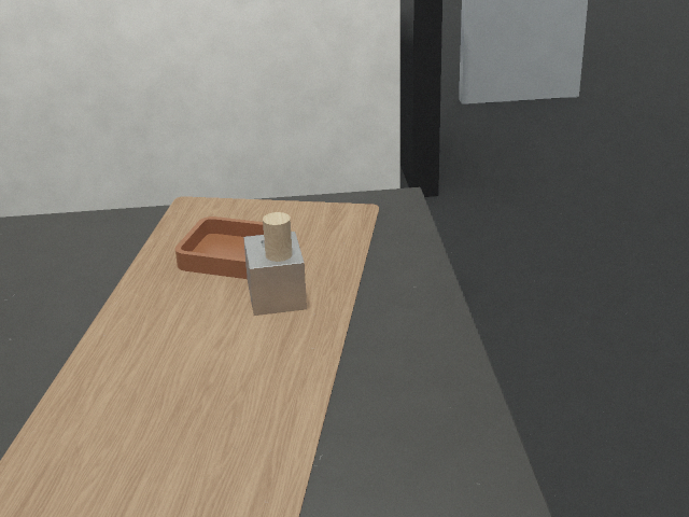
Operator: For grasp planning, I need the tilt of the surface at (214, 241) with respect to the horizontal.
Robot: 0 deg
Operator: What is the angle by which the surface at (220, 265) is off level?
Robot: 90 deg
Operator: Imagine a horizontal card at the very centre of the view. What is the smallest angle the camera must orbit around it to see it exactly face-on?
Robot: 60 deg
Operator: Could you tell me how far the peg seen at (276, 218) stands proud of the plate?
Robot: 4.4 cm
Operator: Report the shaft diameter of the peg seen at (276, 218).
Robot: 2.9 cm
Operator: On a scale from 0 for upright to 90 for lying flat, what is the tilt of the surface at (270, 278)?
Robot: 0 deg
